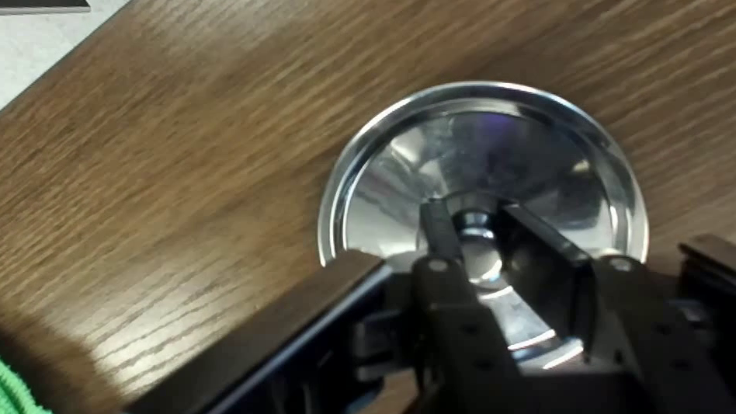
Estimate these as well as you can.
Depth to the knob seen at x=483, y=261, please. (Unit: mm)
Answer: 170 millimetres
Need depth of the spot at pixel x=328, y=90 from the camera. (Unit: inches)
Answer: 6.8 inches
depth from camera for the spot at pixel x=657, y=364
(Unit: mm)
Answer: 87 millimetres
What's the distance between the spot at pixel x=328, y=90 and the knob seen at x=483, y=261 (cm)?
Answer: 7.0 centimetres
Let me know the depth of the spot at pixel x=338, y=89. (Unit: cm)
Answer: 17.2 centimetres
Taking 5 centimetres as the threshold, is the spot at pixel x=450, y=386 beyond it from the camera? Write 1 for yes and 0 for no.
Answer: 1
